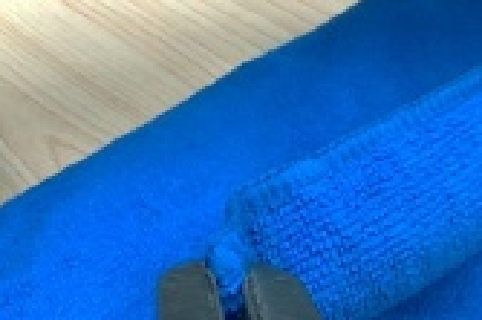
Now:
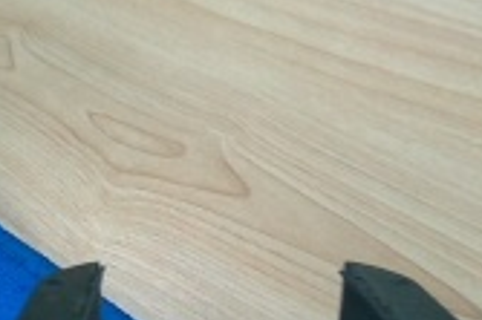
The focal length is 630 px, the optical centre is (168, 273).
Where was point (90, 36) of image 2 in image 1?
out of view
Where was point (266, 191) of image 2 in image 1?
out of view
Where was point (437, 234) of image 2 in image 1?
out of view
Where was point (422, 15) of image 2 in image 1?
out of view
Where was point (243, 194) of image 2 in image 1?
out of view
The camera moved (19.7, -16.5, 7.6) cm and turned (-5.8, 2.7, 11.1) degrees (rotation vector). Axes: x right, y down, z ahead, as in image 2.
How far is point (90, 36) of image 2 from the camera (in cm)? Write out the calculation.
In image 1: out of view, so can't triangulate
Depth by eye: about 22.7 cm
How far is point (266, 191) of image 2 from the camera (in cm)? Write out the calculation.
In image 1: out of view, so can't triangulate
Depth by eye: about 18.5 cm
